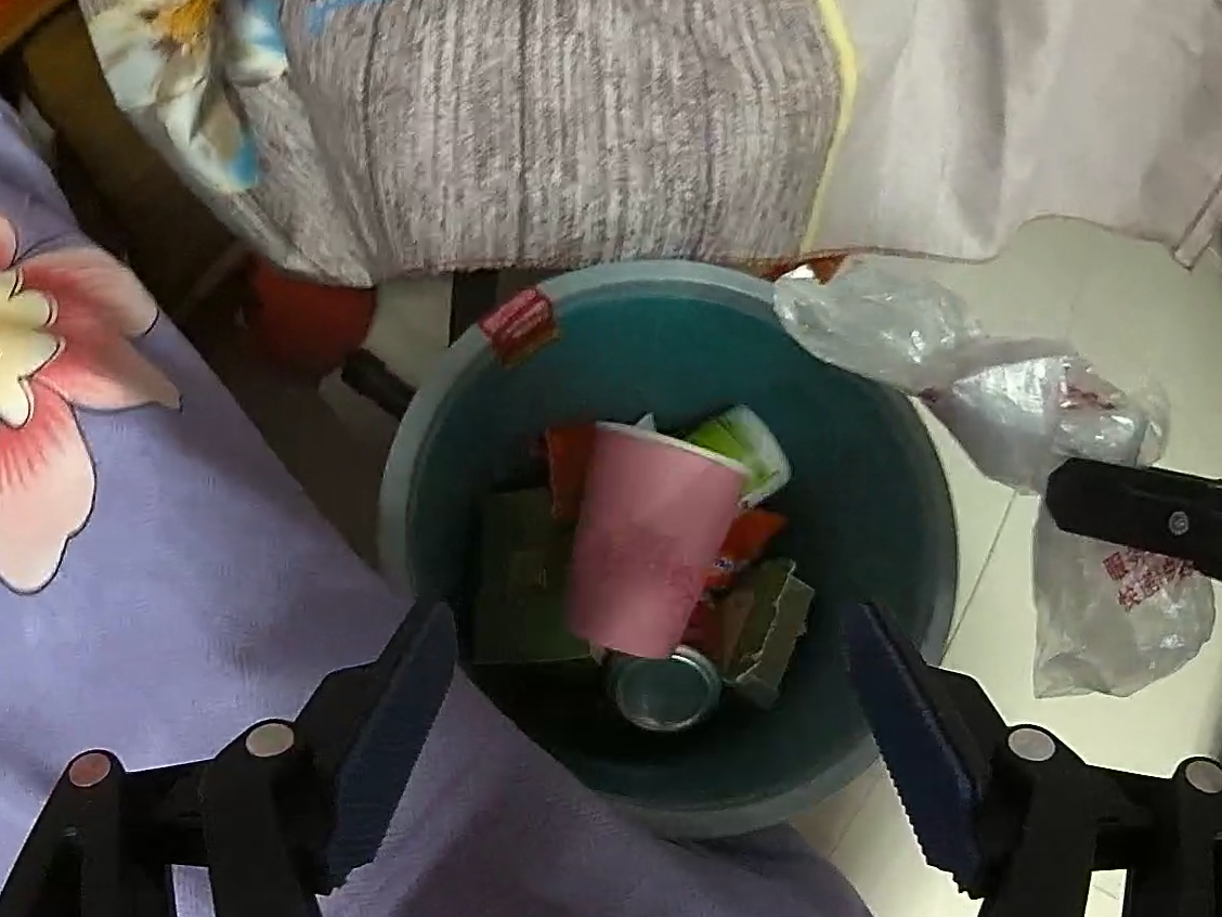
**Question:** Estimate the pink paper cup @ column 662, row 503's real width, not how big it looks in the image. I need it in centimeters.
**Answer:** About 6.2 centimeters.

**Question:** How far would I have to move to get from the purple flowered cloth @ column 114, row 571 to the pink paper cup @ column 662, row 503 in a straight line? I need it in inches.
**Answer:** Roughly 8.4 inches.

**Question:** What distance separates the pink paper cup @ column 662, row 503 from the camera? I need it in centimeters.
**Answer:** It's 28.7 centimeters away.

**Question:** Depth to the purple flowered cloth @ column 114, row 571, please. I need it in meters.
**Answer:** Its depth is about 0.138 meters.

